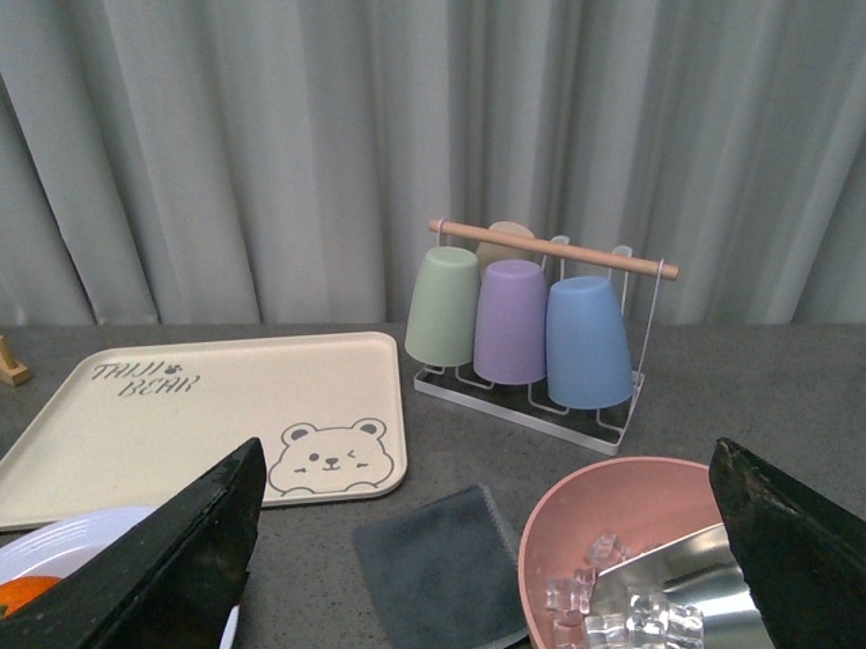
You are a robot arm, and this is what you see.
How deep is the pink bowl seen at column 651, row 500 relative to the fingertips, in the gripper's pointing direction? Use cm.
Around 19.9 cm forward.
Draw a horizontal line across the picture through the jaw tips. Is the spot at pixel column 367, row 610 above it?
No.
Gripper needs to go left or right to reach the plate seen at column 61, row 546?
Looks like left.
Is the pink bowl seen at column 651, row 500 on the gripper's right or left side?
Hmm, right.
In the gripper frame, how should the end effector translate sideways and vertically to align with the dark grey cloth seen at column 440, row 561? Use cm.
The gripper should go 0.4 cm left and 29.1 cm down.
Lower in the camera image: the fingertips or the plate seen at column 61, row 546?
The plate seen at column 61, row 546 is lower in the camera image.
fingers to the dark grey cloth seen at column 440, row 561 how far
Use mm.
Close to 349 mm.
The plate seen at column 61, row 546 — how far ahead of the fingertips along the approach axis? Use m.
0.192 m along the approach axis.
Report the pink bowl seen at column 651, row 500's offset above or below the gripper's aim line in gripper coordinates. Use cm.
The up/down move of the end effector in its own frame that lines it up with the pink bowl seen at column 651, row 500 is 23.1 cm down.
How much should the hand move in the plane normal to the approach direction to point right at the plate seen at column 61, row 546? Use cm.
The alignment correction needed for the plate seen at column 61, row 546 in the end effector's frame is 29.2 cm left and 27.6 cm down.
